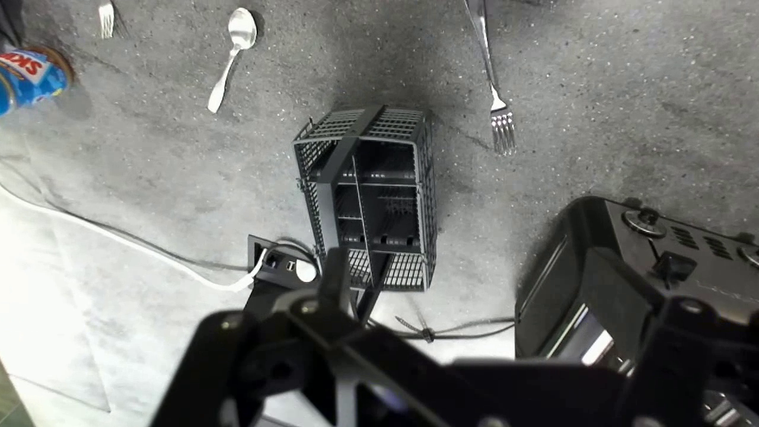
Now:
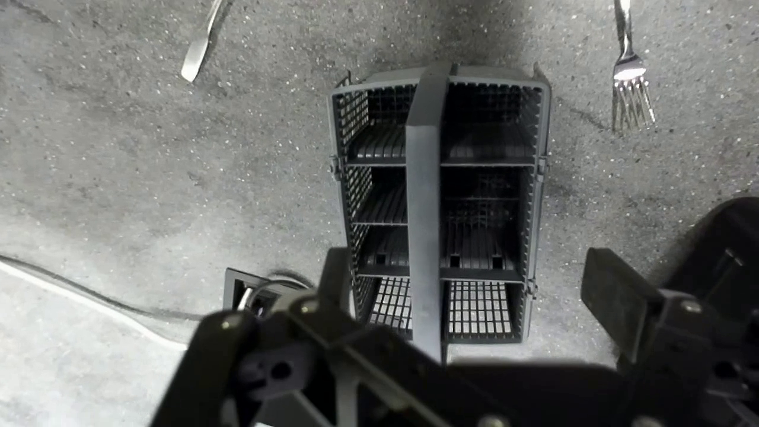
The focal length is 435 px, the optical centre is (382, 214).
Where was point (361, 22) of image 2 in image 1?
[322, 77]
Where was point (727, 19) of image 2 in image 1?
[560, 80]
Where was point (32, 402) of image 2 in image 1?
[124, 322]
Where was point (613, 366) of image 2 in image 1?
[517, 308]
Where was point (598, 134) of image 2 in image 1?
[486, 153]
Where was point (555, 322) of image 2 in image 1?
[472, 277]
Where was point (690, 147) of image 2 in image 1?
[548, 162]
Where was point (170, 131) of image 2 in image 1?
[204, 144]
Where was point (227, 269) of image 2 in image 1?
[249, 235]
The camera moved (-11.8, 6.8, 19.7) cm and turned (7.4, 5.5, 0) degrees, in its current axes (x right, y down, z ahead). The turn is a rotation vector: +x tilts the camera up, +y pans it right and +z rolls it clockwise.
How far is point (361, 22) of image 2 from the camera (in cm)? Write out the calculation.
Same point in image 1: (322, 77)
Lens distortion: small
Without the rotation = (322, 77) rotated by (-7.4, -5.5, 0) degrees = (281, 135)
Shift in y = 135 - 22 = 113 px
Pixels from centre = 135 - 214 = -79 px
Depth = (focal length · move down - pixels from centre · move ahead) / shift = (435 · 6.8 - (-79) · 19.7) / 113 = (2958 - (-1556.3)) / 113 = 4514.3 / 113 = 39.9 cm
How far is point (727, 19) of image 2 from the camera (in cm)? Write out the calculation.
Same point in image 1: (560, 80)
Lens distortion: small
Without the rotation = (560, 80) rotated by (-7.4, -5.5, 0) degrees = (508, 143)
Shift in x = 508 - 727 = -219 px
Pixels from centre = 508 - 382 = 126 px
Depth = (focal length · move right - pixels from centre · move ahead) / shift = (435 · (-11.8) - 126 · 19.7) / (-219) = (-5133 - 2482.2) / (-219) = -7615.2 / (-219) = 34.8 cm
